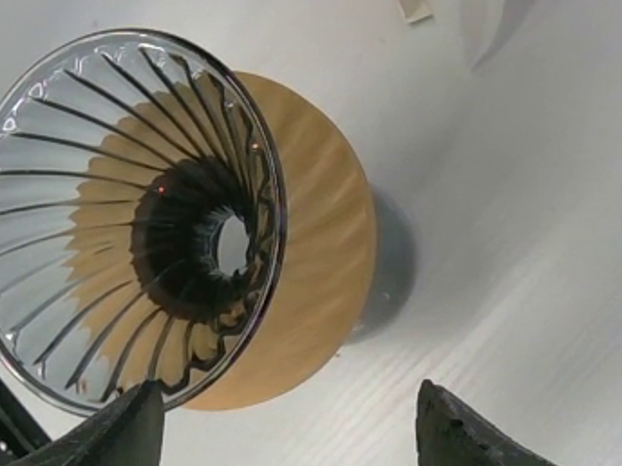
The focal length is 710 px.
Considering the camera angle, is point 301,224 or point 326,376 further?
point 326,376

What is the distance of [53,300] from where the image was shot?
235mm

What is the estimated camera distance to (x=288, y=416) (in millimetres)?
384

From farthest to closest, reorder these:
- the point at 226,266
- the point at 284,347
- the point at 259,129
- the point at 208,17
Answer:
1. the point at 208,17
2. the point at 226,266
3. the point at 284,347
4. the point at 259,129

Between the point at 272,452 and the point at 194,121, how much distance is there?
8.91 inches

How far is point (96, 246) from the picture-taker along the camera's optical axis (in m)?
0.252

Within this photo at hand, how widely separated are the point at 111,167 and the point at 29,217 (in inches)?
1.28

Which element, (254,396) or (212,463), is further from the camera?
(212,463)

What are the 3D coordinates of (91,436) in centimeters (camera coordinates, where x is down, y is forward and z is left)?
(3.1, 10.6, 3.4)

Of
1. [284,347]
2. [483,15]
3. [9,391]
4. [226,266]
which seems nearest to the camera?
[284,347]

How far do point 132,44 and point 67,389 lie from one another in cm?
10.2

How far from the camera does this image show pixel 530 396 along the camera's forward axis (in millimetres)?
340

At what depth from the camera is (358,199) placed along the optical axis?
9.15 inches

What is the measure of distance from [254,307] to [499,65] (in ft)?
0.758

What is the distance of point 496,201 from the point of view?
13.98 inches

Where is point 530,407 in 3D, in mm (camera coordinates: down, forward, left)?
(85, 339, -107)

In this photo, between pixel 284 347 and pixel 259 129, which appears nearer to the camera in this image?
pixel 259 129

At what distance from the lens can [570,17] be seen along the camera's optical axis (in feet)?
1.151

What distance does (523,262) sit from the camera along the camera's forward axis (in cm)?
34.7

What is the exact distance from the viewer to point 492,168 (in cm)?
35.7

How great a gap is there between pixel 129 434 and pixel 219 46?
1.101 ft

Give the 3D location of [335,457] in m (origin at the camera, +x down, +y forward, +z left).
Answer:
(0.121, 0.372, -0.013)

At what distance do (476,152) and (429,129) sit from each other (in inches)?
1.08
